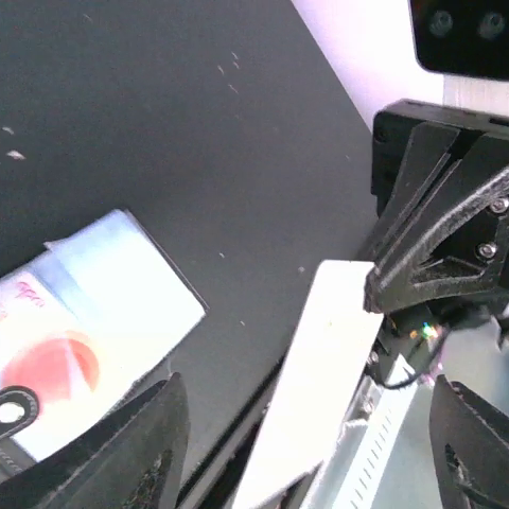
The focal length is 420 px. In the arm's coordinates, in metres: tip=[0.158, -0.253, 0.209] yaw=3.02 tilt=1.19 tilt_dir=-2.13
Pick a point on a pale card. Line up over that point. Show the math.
Pale card: at (322, 351)
Going straight down, the gripper lands at: (36, 459)
Error right in the picture ≈ 0.020 m
Error up in the picture ≈ 0.020 m
Picture right, in the arm's axes = (cos(yaw), sin(yaw)) = (cos(3.02), sin(3.02)) = (-0.993, 0.121)
Picture up, in the arm's axes = (-sin(yaw), cos(yaw)) = (-0.121, -0.993)
Move = error right * picture right + error up * picture up = 0.020 * (-0.993, 0.121) + 0.020 * (-0.121, -0.993) = (-0.022, -0.017) m
Target = tip + move = (0.158, -0.253) + (-0.022, -0.017) = (0.136, -0.270) m
Length of the move = sqrt((-0.022)^2 + (-0.017)^2) = 0.028 m
Lined up already (within 0.02 m)? 0.028 >= 0.02, so no
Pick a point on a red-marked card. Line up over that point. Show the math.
Red-marked card: at (41, 344)
Going straight down, the gripper lands at: (36, 459)
Error right in the picture ≈ -0.018 m
Error up in the picture ≈ 0.055 m
Picture right, in the arm's axes = (cos(yaw), sin(yaw)) = (cos(3.02), sin(3.02)) = (-0.993, 0.121)
Picture up, in the arm's axes = (-sin(yaw), cos(yaw)) = (-0.121, -0.993)
Move = error right * picture right + error up * picture up = -0.018 * (-0.993, 0.121) + 0.055 * (-0.121, -0.993) = (0.011, -0.057) m
Target = tip + move = (0.158, -0.253) + (0.011, -0.057) = (0.169, -0.310) m
Length of the move = sqrt(0.011^2 + (-0.057)^2) = 0.058 m
Lined up already (within 0.02 m)? 0.058 >= 0.02, so no
